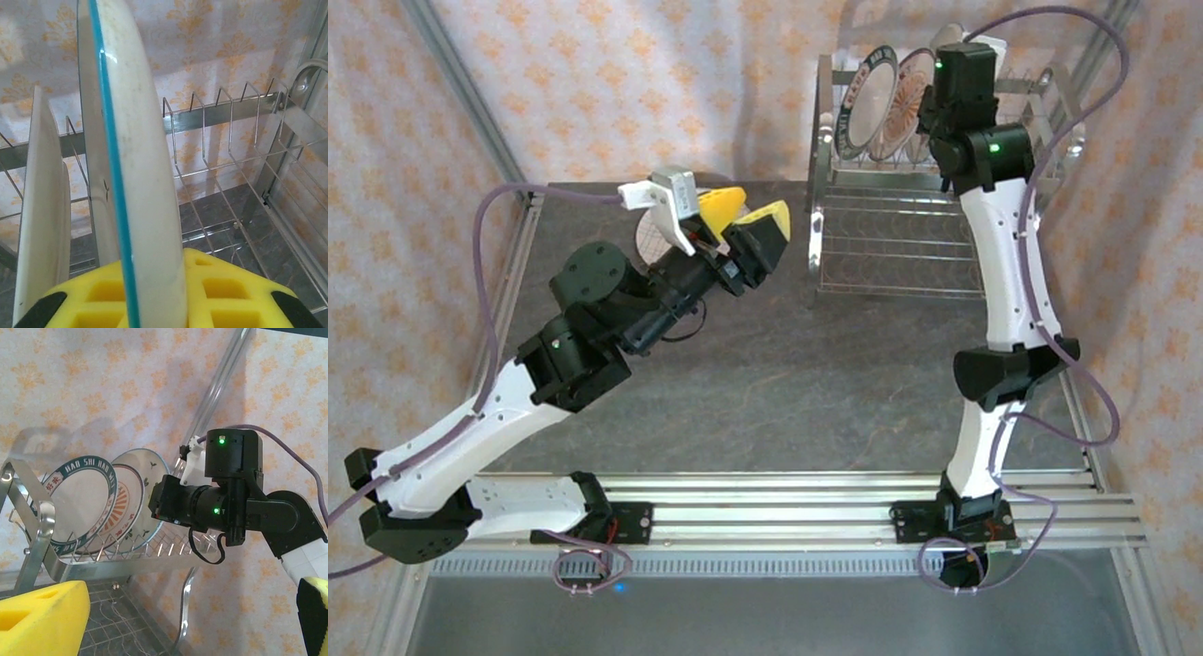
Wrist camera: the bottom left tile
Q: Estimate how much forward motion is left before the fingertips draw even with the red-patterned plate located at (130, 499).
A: 0.338 m
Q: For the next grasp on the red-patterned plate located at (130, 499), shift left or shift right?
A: left
